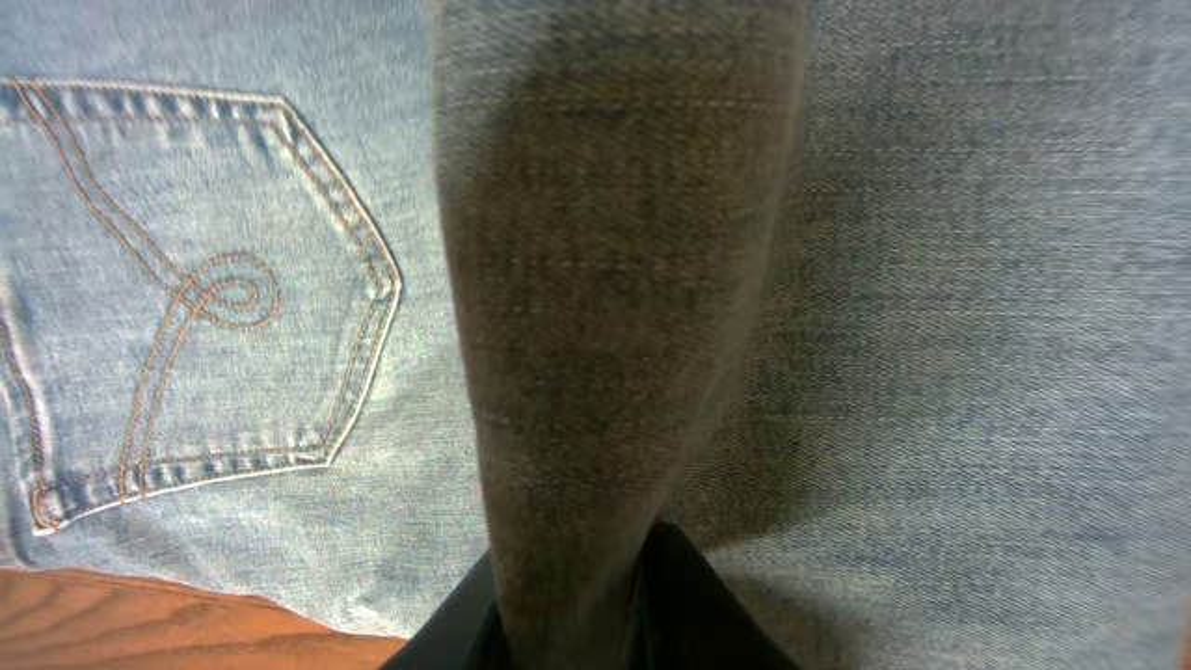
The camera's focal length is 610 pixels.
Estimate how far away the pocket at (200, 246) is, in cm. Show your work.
Actual size ≈ 12.6 cm
Endpoints: (200, 92), (200, 482)
Size in pixels = 482 - 92 = 390 px
Distance from the camera = focal length · actual size / size in pixels = 610 · 12.6 / 390 = 19.7 cm
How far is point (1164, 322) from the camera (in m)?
0.13
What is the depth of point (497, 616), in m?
0.07
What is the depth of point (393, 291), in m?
0.18
